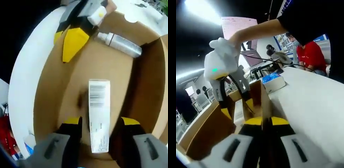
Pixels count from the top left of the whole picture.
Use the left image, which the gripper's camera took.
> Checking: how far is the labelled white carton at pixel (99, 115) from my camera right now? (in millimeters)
Around 82 mm
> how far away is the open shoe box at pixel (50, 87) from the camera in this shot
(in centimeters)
Around 9.5 cm
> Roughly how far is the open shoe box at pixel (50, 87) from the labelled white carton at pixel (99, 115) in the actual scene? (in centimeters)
Around 7.3 cm
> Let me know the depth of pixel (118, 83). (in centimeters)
Around 14.5 cm
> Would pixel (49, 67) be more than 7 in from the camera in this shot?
No
